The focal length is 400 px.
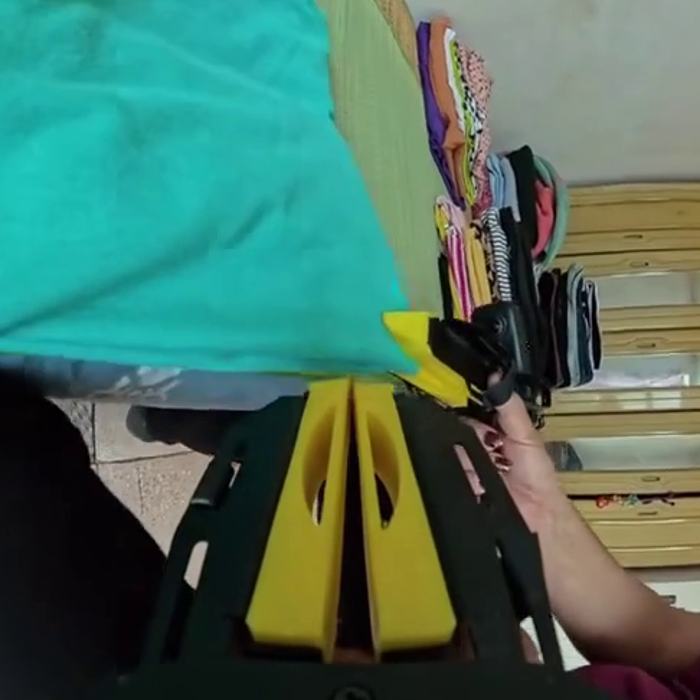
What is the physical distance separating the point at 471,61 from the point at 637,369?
2263 millimetres

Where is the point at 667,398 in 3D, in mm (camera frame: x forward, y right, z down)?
(2324, 2229, 274)

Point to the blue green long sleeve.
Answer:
(88, 159)

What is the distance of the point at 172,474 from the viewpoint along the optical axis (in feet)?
3.393

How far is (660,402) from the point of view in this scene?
7.692ft

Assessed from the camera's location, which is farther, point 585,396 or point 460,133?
point 585,396

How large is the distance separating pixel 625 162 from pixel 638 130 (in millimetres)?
380

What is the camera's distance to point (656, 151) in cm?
220.3

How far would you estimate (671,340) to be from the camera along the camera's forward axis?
2375 millimetres

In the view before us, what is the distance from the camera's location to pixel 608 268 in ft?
8.574

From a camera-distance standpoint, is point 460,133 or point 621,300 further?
point 621,300

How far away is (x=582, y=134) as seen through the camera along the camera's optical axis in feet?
7.308

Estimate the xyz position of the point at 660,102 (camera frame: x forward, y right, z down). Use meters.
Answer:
(1.756, 1.812, -1.528)

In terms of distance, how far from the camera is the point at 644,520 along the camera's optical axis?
7.318 feet

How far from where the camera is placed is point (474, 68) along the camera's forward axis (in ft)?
4.904

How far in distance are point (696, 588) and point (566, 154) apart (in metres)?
3.214

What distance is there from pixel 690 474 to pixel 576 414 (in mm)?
956
